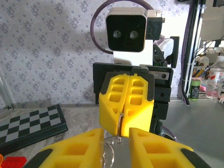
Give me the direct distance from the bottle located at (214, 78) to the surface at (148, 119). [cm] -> Looks like 76 cm.
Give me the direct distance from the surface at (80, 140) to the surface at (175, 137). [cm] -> Looks like 53 cm.
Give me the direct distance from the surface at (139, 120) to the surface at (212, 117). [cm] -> Looks like 66 cm.
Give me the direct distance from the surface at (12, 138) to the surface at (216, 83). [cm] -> Looks like 95 cm.
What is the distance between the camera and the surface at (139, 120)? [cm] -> 11 cm.
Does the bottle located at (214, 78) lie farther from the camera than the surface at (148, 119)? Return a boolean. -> True
